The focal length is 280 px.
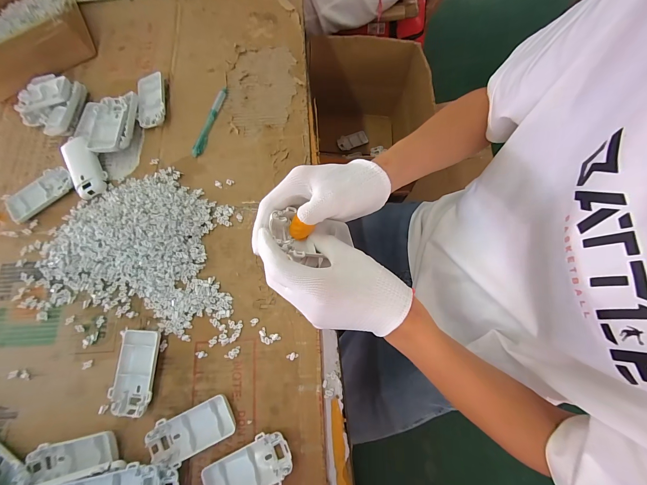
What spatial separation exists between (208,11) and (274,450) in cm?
69.2

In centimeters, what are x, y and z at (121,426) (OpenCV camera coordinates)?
(-23.9, 21.8, 32.6)

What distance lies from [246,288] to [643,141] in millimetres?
396

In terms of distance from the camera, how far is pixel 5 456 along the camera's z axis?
30.7 cm

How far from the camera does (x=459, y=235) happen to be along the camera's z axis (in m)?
0.410

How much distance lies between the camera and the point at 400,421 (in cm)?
48.1

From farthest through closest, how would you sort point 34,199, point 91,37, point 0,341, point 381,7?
point 381,7, point 91,37, point 34,199, point 0,341

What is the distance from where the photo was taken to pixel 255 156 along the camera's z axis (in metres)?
0.422

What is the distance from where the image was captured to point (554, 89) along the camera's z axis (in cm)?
25.2

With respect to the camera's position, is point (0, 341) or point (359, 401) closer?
point (0, 341)

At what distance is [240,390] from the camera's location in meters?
0.336

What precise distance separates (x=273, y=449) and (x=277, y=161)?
375 millimetres

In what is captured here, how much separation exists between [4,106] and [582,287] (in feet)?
2.736

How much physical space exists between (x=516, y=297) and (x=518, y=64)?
26.1 centimetres

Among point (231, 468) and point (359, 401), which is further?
point (359, 401)

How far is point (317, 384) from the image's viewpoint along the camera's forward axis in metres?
0.334

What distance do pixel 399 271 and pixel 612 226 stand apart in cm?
29.7

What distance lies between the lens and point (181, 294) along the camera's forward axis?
364 millimetres

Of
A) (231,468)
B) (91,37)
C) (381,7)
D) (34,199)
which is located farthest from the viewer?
(381,7)

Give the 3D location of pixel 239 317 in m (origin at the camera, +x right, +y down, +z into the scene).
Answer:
(-0.108, 0.098, 0.358)

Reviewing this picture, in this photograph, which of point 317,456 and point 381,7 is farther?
point 381,7

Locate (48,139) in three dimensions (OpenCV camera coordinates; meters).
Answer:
(-0.439, -0.164, 0.441)

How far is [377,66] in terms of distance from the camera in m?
0.717
